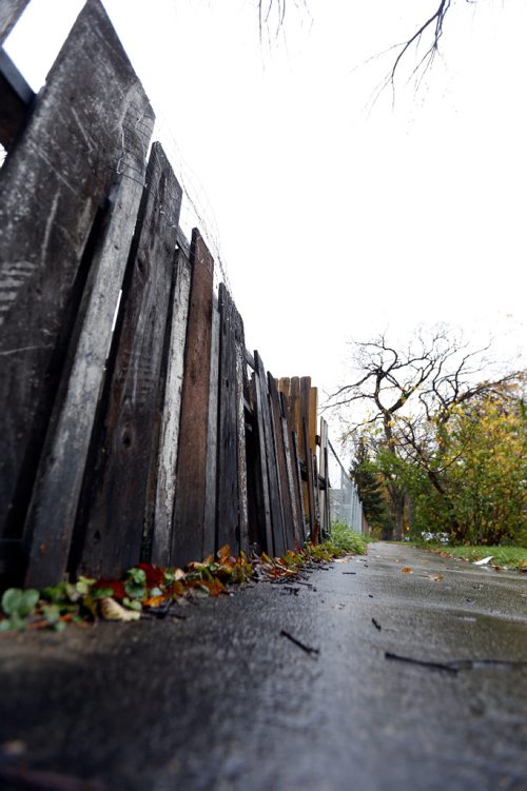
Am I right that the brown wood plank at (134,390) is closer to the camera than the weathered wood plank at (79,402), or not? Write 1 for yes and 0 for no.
0
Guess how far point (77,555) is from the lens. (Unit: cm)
159.3
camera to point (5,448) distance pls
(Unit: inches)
57.6
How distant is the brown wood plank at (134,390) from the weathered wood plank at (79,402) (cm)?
28.9
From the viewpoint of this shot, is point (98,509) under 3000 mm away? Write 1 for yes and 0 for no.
1
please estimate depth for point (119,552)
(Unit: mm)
1724
